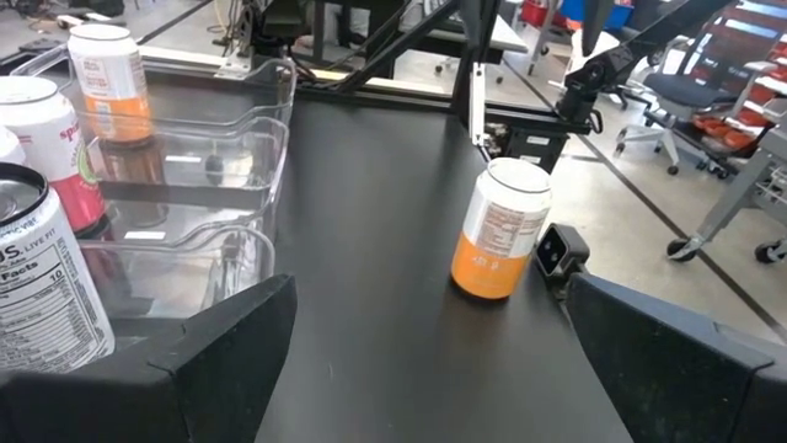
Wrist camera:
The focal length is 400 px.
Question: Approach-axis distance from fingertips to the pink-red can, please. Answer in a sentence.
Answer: To be level with the pink-red can, the gripper must still advance 206 millimetres.

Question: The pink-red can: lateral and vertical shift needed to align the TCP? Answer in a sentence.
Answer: You point straight at the pink-red can after moving 277 millimetres to the left and 35 millimetres up.

